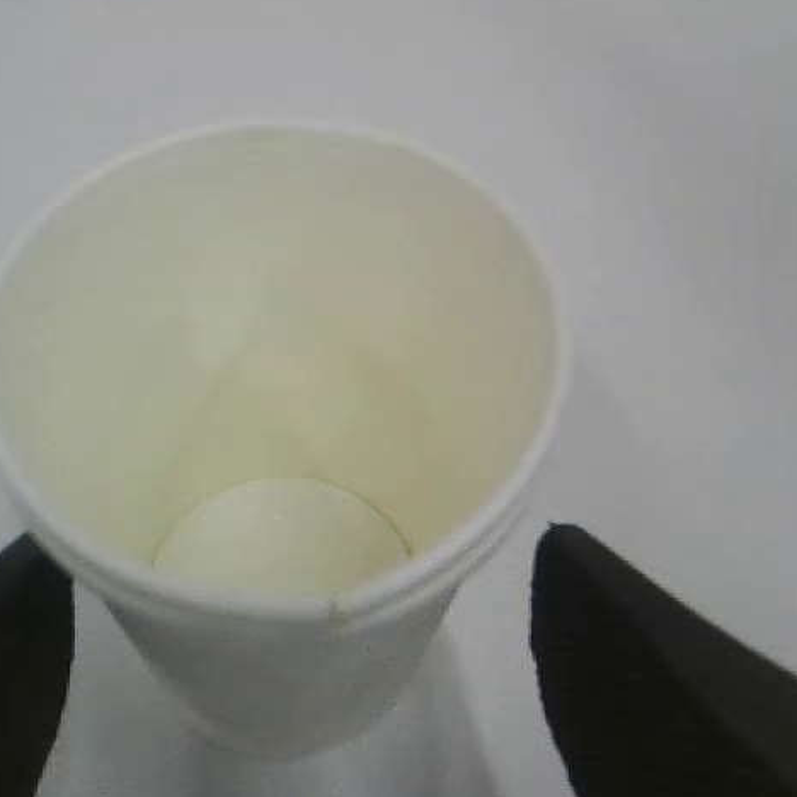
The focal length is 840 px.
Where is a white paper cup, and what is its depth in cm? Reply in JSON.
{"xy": [273, 501], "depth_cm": 17.6}
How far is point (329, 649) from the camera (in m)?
0.09
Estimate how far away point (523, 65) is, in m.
0.29
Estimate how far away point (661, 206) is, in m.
0.24
